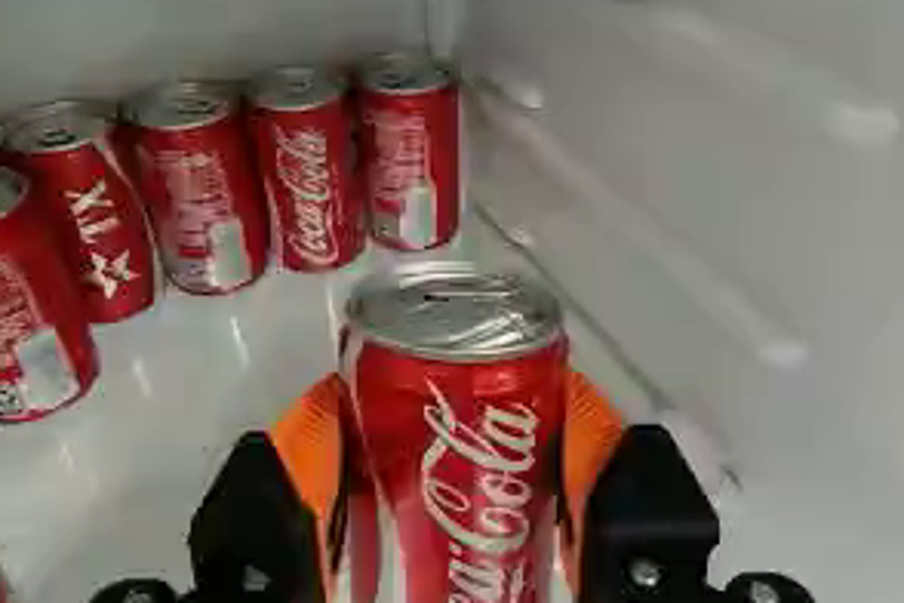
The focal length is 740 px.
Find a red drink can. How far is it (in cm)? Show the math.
Pixel: (59, 143)
Edges: (41, 107), (149, 307)
Span in pixels = √((149 − 41)² + (307 − 107)²) = 227 px
Physical span ≈ 10.9 cm
Distance = focal length × physical span ÷ span in pixels = 740 × 10.9 ÷ 227 = 35.5 cm
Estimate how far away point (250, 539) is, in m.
0.132
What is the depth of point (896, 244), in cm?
20.7
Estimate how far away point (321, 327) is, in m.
0.420
